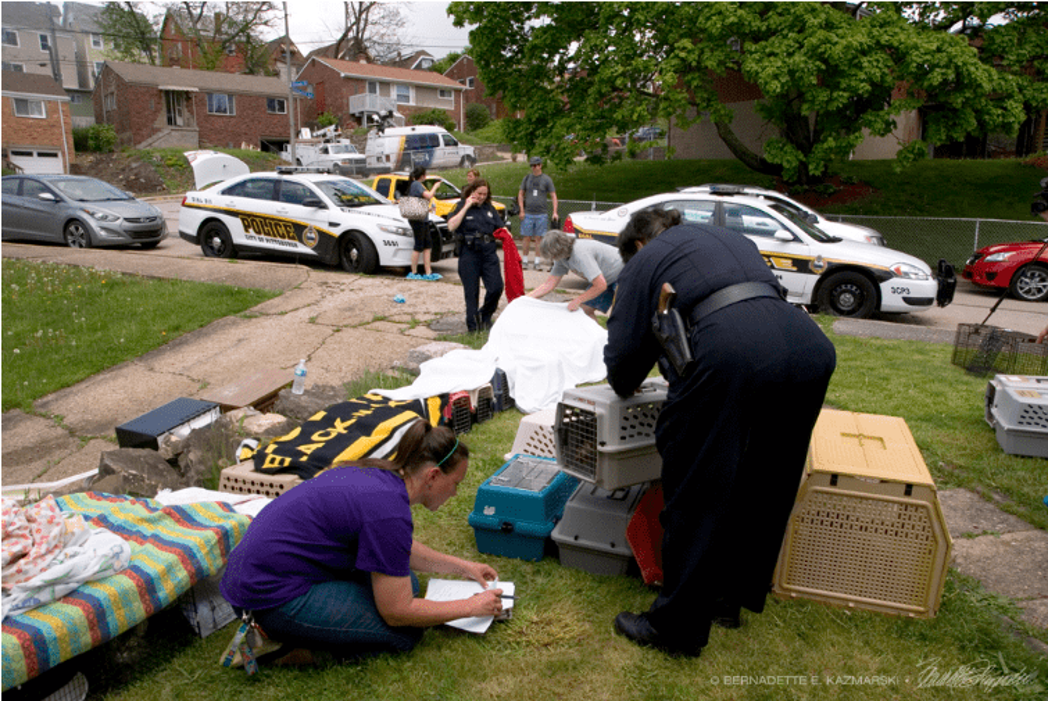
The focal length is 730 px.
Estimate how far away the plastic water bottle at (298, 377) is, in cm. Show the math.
Edge pixels: (302, 359), (297, 394)
True size: about 29.5 cm
Size in the image = sqrt((302 - 297)^2 + (394 - 359)^2) = 35 px
Depth = focal length * true size / size in the image = 730 * 29.5 / 35 = 615.3 cm
